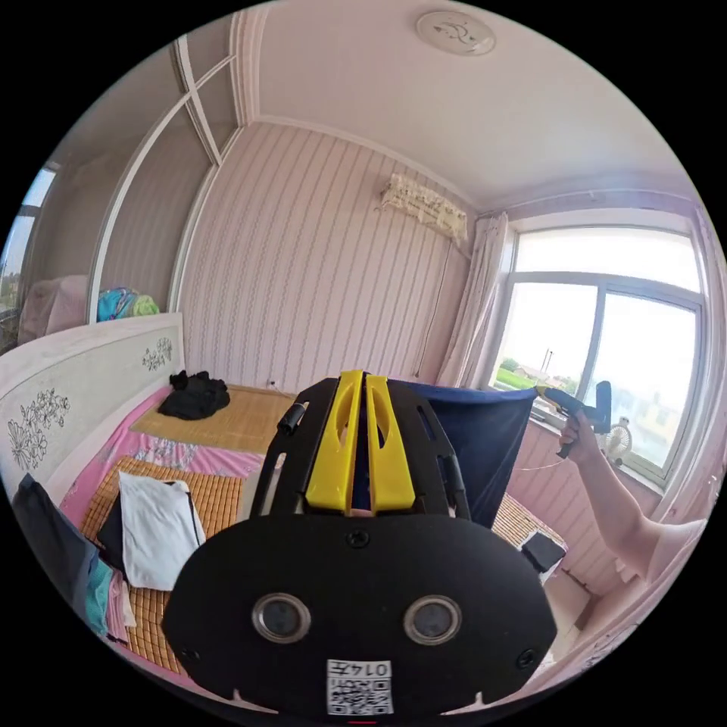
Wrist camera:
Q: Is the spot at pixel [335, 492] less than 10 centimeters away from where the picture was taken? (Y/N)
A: Y
